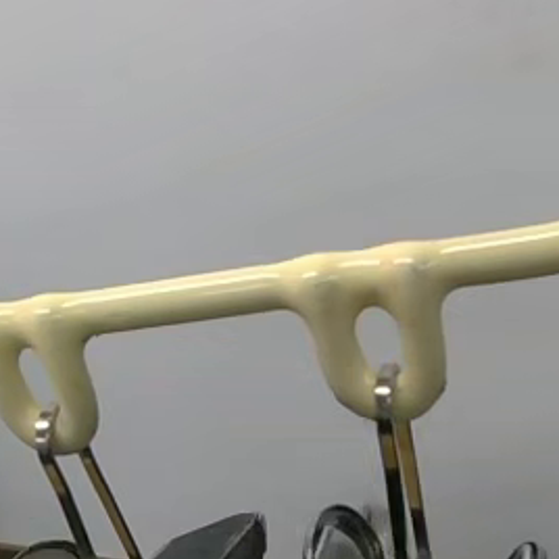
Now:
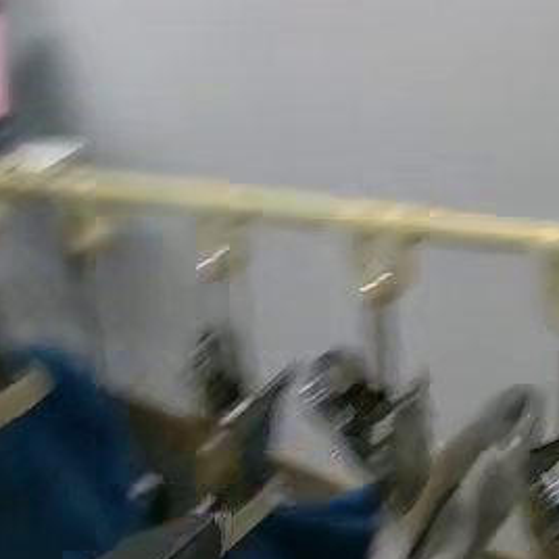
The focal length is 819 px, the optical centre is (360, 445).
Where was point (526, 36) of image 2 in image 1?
[256, 64]
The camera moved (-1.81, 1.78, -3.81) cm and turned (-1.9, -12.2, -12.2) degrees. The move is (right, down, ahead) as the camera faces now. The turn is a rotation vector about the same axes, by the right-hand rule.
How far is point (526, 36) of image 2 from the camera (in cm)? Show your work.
In image 1: (256, 64)
Lens distortion: small
Corrected for the turn = (256, 64) rotated by (1.9, 12.2, 12.2) degrees = (517, 33)
Shift in x = 517 - 526 = -9 px, too small to triangulate
Depth ≈ 76.4 cm
